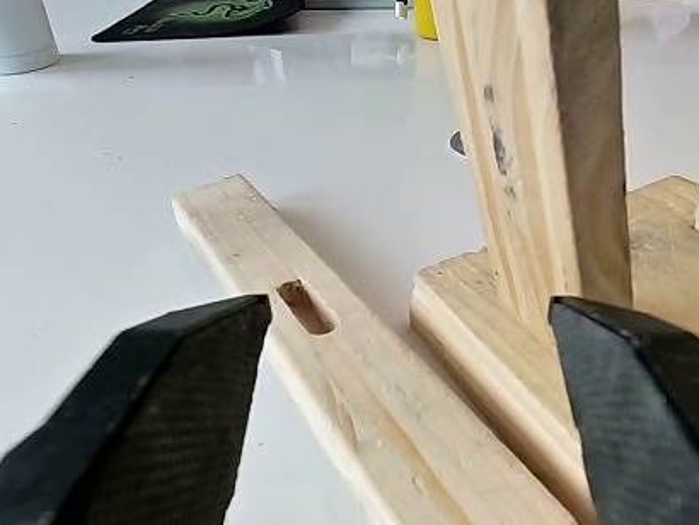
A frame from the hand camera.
From the lens, the loose leg seen at <358, 408> is about 0.138 m away.
Seen from the camera, the point at <541, 179> lies at a depth of 0.108 m.
The distance from the camera to the point at <531, 152> is 0.107 m.
The point at <534, 140> sits 0.104 m from the camera.
Looking at the point at <546, 237> and the point at <288, 133>, the one further back is the point at <288, 133>.
The distance between the lens and the point at <157, 246> is 0.250 m.
